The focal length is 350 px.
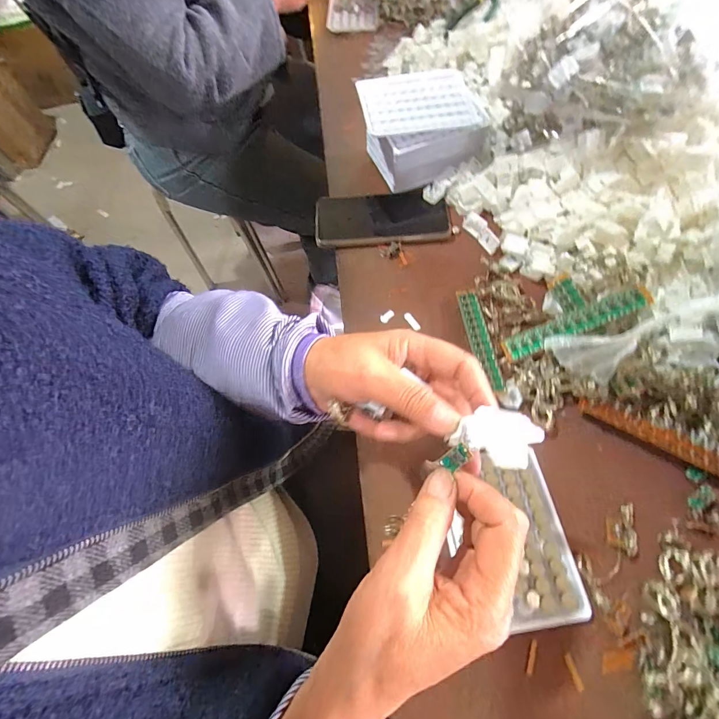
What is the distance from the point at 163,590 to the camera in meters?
0.22

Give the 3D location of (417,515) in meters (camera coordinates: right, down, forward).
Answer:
(0.030, 0.082, 0.185)

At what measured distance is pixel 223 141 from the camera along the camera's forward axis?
2.353 feet

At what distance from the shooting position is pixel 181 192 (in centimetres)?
80.9

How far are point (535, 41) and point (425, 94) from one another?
0.402 ft

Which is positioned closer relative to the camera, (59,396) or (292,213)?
(59,396)

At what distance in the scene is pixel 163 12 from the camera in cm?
50.4

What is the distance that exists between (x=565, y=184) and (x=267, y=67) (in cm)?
59.0

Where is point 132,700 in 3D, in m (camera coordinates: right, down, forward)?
(-0.113, 0.169, 0.176)

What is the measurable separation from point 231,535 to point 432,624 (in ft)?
0.65

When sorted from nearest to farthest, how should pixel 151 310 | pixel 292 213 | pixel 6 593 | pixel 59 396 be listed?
1. pixel 6 593
2. pixel 59 396
3. pixel 151 310
4. pixel 292 213

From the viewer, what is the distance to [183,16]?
20.43 inches

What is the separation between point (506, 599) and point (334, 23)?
3.049ft

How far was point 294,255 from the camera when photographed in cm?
147.8

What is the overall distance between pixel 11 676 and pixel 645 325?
41.7 cm

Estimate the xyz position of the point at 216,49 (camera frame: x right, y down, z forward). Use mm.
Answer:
(-217, -469, 536)

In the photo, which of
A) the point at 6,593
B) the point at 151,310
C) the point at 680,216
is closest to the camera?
the point at 6,593

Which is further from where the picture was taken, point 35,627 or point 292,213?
point 292,213

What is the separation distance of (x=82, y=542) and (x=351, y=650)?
0.15 meters

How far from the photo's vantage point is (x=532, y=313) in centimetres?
38.4

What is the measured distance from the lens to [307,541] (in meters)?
0.41

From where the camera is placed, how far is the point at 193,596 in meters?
0.24

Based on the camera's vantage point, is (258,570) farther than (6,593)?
Yes
